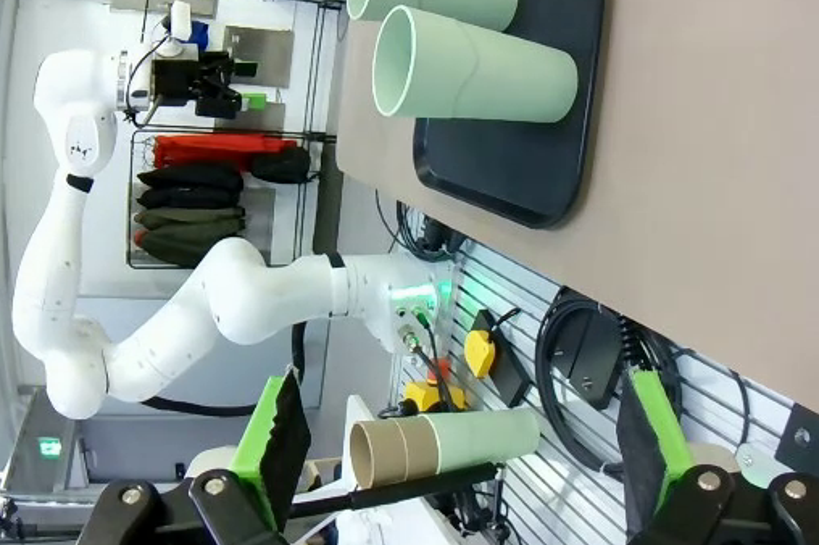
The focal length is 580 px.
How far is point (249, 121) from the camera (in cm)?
413.9
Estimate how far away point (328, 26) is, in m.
4.221
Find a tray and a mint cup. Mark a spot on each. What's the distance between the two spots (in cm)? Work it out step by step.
Tray: at (518, 171), depth ≈ 56.6 cm
Mint cup: at (439, 66), depth ≈ 41.4 cm
Gap in the image plane ≈ 9.9 cm
Depth gap = 56.6 - 41.4 = 15.2 cm
Straight-line distance = sqrt(gap in the image plane^2 + depth gap^2) = sqrt(9.9^2 + 15.2^2) = 18.1 cm
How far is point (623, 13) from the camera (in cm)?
43.4
